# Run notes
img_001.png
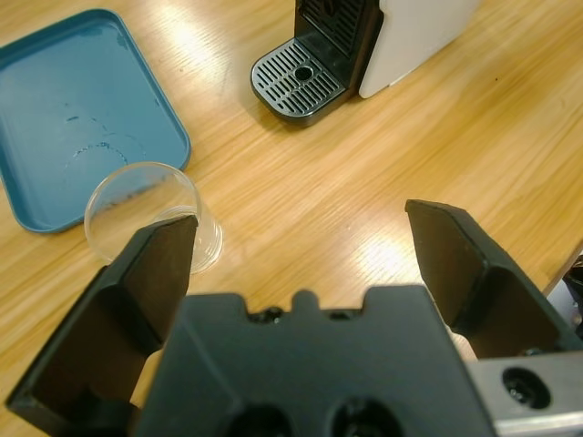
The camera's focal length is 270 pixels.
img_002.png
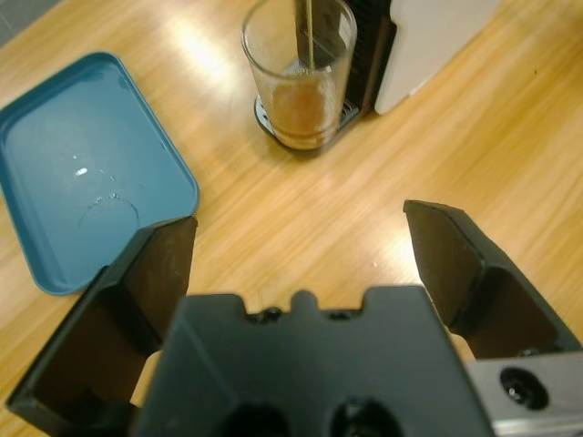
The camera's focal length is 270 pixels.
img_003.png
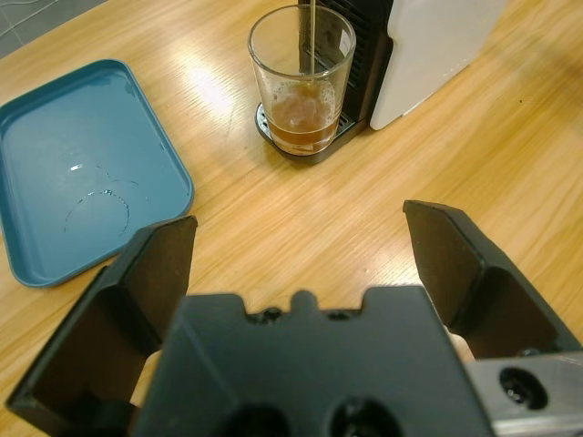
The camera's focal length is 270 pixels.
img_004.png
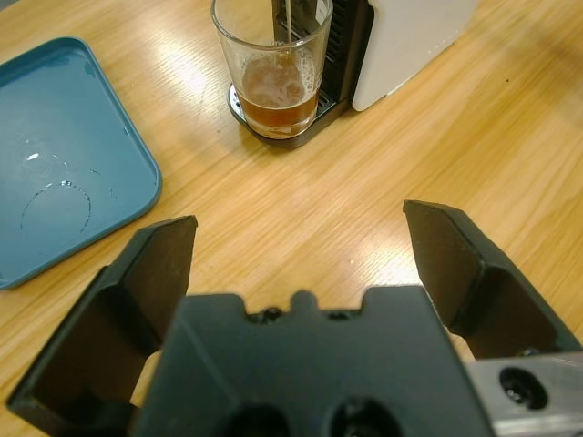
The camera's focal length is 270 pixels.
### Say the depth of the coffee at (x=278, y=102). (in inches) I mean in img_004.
Somewhere near 7.6 inches.

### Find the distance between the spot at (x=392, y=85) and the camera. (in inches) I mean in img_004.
Roughly 10.6 inches from the viewpoint.

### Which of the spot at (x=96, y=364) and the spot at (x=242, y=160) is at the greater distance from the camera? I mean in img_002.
The spot at (x=242, y=160) is more distant.

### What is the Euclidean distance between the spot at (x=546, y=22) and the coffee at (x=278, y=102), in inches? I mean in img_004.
Around 15.6 inches, point to point.

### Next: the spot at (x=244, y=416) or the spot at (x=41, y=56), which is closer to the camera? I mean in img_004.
The spot at (x=244, y=416) is closer to the camera.

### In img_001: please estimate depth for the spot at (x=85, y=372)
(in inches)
I'd estimate 2.5 inches.

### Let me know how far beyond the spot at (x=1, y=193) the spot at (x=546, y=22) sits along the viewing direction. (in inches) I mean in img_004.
Estimated 3.6 inches.

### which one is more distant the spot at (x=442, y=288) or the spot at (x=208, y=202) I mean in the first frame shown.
The spot at (x=208, y=202) is the more distant one.

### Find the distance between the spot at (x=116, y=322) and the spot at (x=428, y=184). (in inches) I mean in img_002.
10.3 inches or so.

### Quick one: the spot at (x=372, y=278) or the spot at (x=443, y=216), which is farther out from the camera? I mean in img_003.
Looks like the spot at (x=372, y=278).

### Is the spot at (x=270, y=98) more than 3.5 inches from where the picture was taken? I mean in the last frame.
yes

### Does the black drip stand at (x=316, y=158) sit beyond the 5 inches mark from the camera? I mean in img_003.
yes

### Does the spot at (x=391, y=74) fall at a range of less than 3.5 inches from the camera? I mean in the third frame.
no

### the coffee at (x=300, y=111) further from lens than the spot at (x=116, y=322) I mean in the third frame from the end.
yes

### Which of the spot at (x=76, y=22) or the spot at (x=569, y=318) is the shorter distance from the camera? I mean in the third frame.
The spot at (x=569, y=318) is closer.

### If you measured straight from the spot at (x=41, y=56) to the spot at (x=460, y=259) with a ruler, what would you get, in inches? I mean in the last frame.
My estimate is 16.7 inches.

